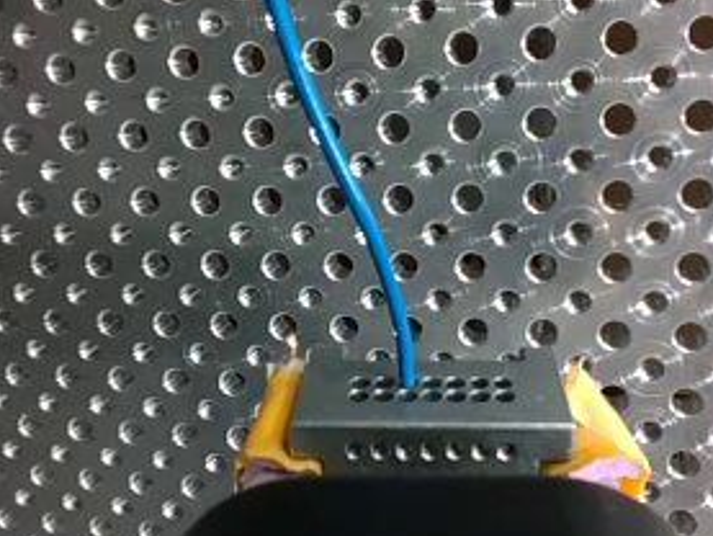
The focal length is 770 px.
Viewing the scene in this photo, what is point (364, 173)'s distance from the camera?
0.223 m

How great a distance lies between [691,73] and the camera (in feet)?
0.623

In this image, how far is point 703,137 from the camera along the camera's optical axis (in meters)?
0.193

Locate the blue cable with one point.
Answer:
[341, 171]

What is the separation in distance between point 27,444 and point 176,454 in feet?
0.191

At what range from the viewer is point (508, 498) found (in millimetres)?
80

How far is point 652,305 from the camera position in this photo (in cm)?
21.1

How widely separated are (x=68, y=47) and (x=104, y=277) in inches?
2.77

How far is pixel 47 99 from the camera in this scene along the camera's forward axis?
0.798 feet

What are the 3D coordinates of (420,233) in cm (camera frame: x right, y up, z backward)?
(1.9, 1.0, -22.2)

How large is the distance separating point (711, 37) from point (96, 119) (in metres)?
0.174

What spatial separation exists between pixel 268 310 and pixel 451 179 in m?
0.072

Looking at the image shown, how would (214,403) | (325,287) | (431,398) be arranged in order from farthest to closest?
(214,403) → (325,287) → (431,398)

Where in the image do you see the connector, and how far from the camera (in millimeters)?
(433, 400), 111 millimeters

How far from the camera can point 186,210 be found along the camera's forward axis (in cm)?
24.1

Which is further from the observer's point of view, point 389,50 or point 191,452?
point 191,452

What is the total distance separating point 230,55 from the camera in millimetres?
223

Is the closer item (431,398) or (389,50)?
(431,398)

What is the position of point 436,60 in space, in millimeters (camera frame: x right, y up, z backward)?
(21, 55, -207)
